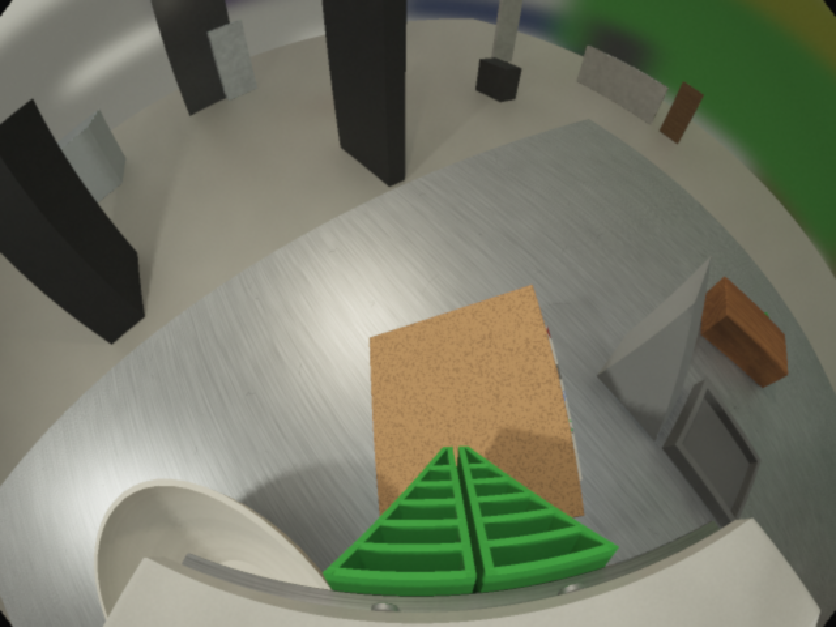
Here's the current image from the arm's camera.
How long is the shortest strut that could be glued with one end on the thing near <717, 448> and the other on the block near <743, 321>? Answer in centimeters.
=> roughly 4.5 cm
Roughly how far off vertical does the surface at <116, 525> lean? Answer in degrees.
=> roughly 18°
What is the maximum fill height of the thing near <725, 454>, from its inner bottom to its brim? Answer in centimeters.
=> roughly 0.8 cm
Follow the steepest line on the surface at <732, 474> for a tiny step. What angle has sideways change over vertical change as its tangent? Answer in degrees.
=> roughly 90°
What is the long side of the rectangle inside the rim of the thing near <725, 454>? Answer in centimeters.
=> roughly 8.1 cm
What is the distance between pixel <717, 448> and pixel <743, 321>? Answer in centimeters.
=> roughly 9.2 cm
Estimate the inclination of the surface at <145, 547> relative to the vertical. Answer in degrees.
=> roughly 42°
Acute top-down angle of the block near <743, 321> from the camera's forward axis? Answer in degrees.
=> roughly 59°
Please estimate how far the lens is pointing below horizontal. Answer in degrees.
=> roughly 61°
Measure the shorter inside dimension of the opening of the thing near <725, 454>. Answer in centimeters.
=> roughly 4.7 cm
